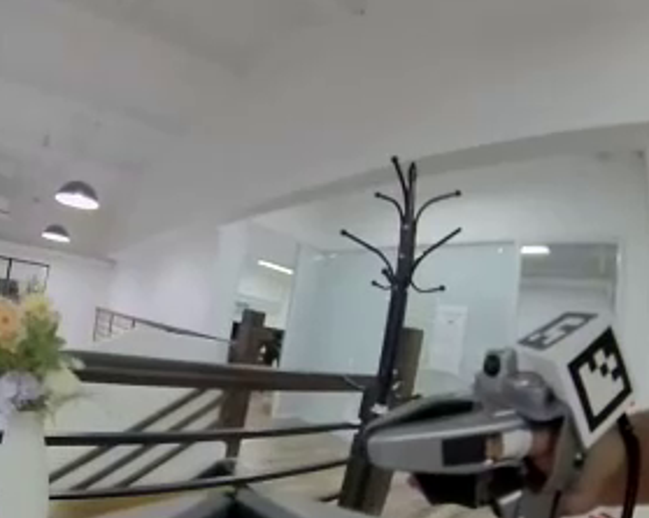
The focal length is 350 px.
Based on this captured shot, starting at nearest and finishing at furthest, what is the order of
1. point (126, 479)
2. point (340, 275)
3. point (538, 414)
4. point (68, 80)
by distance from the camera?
point (538, 414) < point (126, 479) < point (68, 80) < point (340, 275)

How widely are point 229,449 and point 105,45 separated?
398.2cm

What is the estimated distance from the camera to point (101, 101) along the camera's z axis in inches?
134.76

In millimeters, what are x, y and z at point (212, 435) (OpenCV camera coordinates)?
(-334, 559, 968)

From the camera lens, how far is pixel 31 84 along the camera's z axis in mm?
2942

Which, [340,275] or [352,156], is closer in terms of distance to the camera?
[352,156]

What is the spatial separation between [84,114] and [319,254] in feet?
11.655

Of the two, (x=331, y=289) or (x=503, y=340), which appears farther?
(x=331, y=289)

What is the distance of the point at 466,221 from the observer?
3774mm

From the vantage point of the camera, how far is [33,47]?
2543 mm

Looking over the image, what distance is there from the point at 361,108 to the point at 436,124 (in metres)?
0.592

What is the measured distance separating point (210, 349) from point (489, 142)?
2.265 m

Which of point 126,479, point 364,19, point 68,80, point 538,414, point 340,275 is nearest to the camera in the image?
point 538,414

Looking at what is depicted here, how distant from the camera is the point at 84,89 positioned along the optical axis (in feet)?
10.557

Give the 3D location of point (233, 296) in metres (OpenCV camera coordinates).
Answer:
(-0.965, 0.390, 3.667)

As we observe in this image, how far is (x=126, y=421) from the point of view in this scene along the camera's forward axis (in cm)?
196.4

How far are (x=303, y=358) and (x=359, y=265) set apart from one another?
1405 mm

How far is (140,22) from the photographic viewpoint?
2.640 meters

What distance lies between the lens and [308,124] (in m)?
2.667

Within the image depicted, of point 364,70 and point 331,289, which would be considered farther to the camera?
point 331,289

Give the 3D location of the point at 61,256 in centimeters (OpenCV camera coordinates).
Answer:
(-457.7, -20.6, 506.3)

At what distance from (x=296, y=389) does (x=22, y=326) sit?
0.995 m

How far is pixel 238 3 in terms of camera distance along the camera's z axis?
8.545 ft
